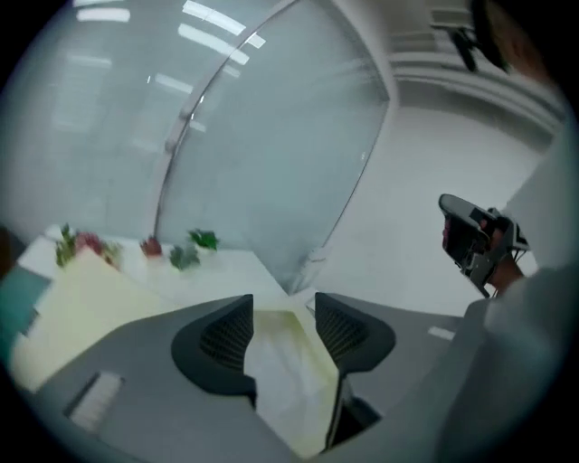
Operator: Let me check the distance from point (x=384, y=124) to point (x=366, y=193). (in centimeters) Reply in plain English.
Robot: Between point (x=384, y=124) and point (x=366, y=193), the distance is 66.5 cm.
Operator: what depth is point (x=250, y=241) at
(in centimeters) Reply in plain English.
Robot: The distance between the camera and point (x=250, y=241) comes out to 64.8 cm.
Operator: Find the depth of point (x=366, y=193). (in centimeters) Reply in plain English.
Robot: From the lens, point (x=366, y=193) is about 107.3 cm away.
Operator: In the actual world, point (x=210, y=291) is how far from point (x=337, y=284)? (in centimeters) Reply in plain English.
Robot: The actual distance between point (x=210, y=291) and point (x=337, y=284) is close to 105.2 cm.
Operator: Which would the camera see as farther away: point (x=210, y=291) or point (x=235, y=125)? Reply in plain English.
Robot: For point (x=210, y=291) versus point (x=235, y=125), the deeper object is point (x=235, y=125).
